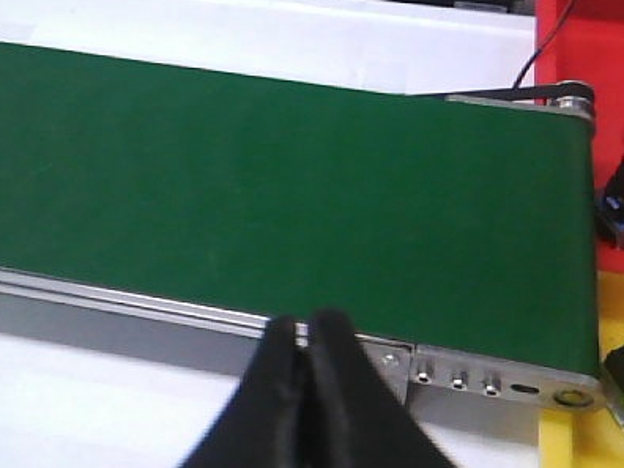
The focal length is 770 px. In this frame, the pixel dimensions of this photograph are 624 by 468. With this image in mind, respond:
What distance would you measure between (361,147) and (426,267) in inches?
3.07

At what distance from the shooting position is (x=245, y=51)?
551 millimetres

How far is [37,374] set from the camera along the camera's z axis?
1.348ft

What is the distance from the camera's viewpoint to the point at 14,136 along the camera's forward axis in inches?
16.19

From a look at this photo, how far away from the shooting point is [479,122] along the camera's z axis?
1.353ft

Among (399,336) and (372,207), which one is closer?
(399,336)

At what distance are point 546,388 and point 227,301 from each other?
0.462 ft

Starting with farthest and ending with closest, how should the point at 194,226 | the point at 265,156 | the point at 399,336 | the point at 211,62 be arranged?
the point at 211,62 > the point at 265,156 > the point at 194,226 > the point at 399,336

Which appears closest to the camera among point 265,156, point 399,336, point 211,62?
point 399,336

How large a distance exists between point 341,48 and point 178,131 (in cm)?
18.4

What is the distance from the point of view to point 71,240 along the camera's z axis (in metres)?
0.37

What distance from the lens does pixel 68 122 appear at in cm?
41.6

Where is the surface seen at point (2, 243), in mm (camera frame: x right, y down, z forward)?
(-148, 4, 371)

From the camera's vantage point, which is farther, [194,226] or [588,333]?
[194,226]

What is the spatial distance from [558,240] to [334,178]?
0.11 meters

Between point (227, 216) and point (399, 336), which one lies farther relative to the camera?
point (227, 216)

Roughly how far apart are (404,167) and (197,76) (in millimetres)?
131

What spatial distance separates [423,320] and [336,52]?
26.4 cm

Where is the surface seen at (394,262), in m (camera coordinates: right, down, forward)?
(0.038, 0.013, 0.363)

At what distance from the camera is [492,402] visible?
39.9cm

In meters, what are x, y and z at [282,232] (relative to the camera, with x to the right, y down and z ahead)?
(-0.014, -0.001, 0.373)

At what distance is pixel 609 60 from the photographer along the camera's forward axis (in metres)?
0.54

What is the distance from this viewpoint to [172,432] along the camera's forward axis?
1.289 feet
